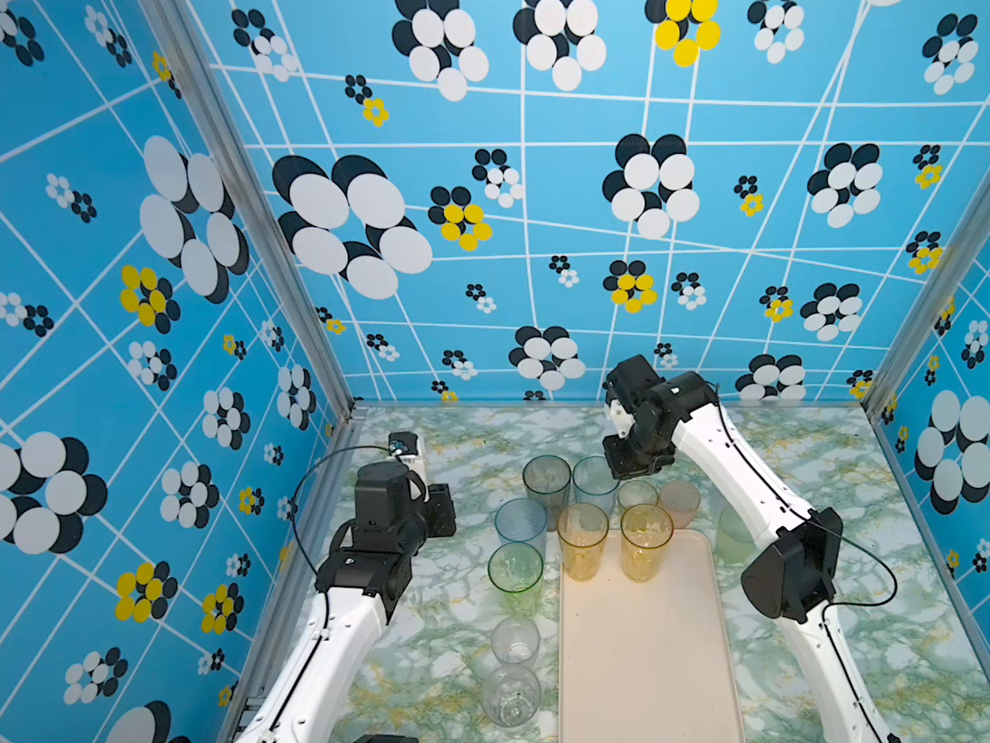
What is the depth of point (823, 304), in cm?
107.4
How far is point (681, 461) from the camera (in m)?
1.131
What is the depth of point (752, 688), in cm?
84.7
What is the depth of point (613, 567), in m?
0.981
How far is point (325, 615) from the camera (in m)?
0.518
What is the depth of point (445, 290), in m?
1.057
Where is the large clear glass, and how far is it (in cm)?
(511, 694), 83.8 cm
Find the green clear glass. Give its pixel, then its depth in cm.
(514, 570), 90.8 cm
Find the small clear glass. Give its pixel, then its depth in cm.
(514, 639), 89.0 cm
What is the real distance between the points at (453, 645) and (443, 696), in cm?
8.0
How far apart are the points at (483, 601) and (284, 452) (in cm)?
47.5
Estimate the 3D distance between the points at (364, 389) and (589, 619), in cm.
73.3
